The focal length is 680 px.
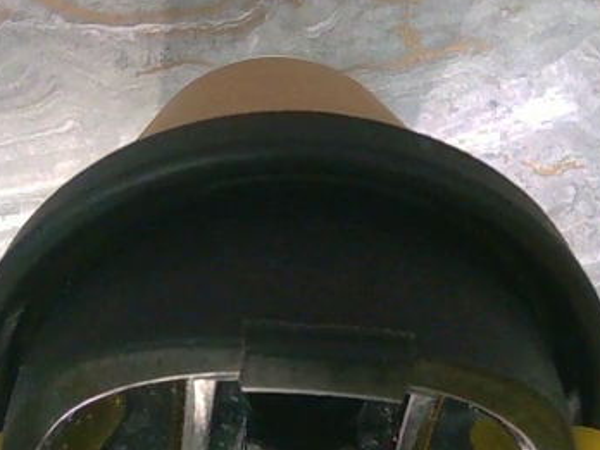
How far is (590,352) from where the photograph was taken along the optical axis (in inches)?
3.41

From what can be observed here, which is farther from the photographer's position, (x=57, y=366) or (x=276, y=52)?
(x=276, y=52)

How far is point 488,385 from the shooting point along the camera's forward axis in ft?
0.220

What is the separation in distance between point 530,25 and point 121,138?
0.335 ft

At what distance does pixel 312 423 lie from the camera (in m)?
0.074

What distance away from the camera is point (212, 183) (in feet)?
0.243

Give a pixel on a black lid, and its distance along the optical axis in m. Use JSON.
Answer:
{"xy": [283, 233], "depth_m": 0.072}

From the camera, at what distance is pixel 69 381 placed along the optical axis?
0.068 m

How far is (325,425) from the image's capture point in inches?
2.93

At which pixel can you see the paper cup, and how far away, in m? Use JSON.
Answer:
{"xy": [269, 92], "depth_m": 0.118}

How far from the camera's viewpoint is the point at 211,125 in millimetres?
77

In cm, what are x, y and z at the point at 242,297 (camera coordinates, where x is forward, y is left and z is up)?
(6.6, 0.6, -0.7)

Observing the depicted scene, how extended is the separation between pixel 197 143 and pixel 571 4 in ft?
0.394

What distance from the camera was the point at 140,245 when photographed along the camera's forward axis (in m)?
0.074

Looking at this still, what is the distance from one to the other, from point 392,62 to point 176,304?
11.2 cm

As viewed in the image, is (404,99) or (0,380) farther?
(404,99)

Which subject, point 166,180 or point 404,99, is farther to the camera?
point 404,99

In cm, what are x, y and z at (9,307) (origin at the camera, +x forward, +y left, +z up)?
(7.9, 3.4, -1.0)

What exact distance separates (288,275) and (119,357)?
0.018 metres
